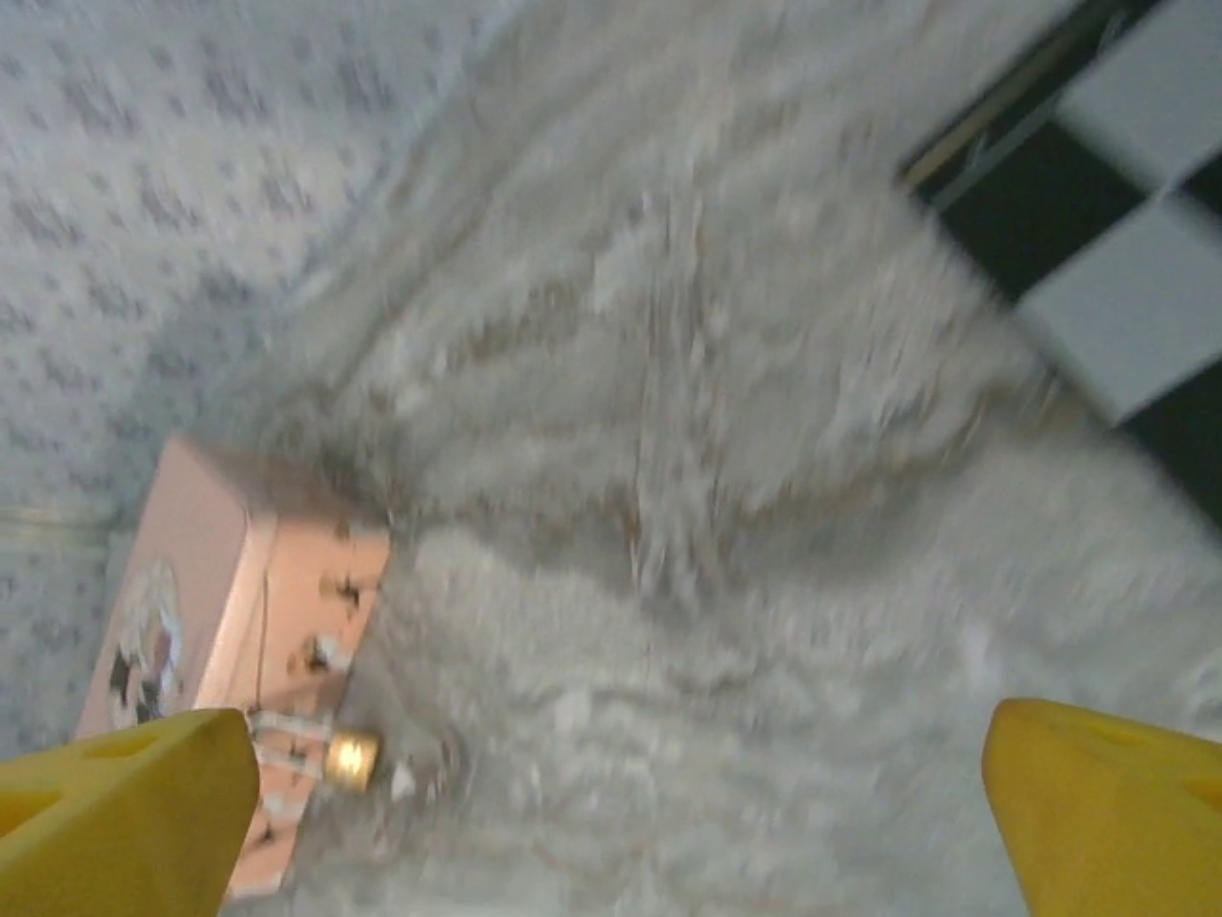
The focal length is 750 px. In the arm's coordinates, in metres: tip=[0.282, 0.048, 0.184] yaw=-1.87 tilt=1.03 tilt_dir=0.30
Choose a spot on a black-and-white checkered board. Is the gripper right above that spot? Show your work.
Black-and-white checkered board: pixel (1127, 249)
Going straight down, the gripper lands at: (1025, 723)
Offset right in the picture ≈ 0.056 m
Offset up in the picture ≈ 0.108 m
Picture right, in the arm's axes = (cos(yaw), sin(yaw)) = (cos(-1.87), sin(-1.87)) = (-0.295, -0.956)
Picture up, in the arm's axes = (-sin(yaw), cos(yaw)) = (0.956, -0.295)
Move = offset right × picture right + offset up × picture up = 0.056 × (-0.295, -0.956) + 0.108 × (0.956, -0.295) = (0.087, -0.085) m
New position = tip + move = (0.282, 0.048) + (0.087, -0.085) = (0.369, -0.037) m
Distance to move = √(0.087² + (-0.085)²) = 0.122 m
Lined up (within 0.02 m)? 0.122 ≥ 0.02, so no
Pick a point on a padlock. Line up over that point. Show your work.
Padlock: pixel (348, 757)
Going straight down, the gripper lands at: (1025, 723)
Offset right in the picture ≈ -0.331 m
Offset up in the picture ≈ -0.013 m
Picture right, in the arm's axes = (cos(yaw), sin(yaw)) = (cos(-1.87), sin(-1.87)) = (-0.295, -0.956)
Picture up, in the arm's axes = (-sin(yaw), cos(yaw)) = (0.956, -0.295)
Move = offset right × picture right + offset up × picture up = -0.331 × (-0.295, -0.956) + (-0.013) × (0.956, -0.295) = (0.085, 0.320) m
New position = tip + move = (0.282, 0.048) + (0.085, 0.320) = (0.367, 0.368) m
Distance to move = √(0.085² + 0.320²) = 0.331 m
Lined up already (within 0.02 m)? 0.331 ≥ 0.02, so no
